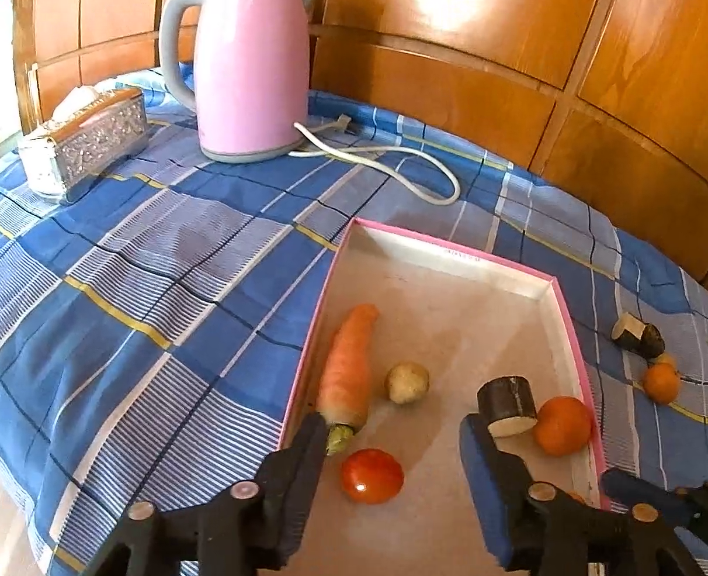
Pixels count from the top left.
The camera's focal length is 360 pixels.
[INFO] depth of the point at (346, 135): 498 mm.
[INFO] depth of the point at (292, 428): 164 mm.
[INFO] depth of the point at (377, 478): 152 mm.
[INFO] depth of the point at (337, 498): 161 mm.
[INFO] depth of the point at (598, 110): 371 mm.
[INFO] depth of the point at (274, 45): 322 mm.
[INFO] the point at (328, 237) depth: 317 mm.
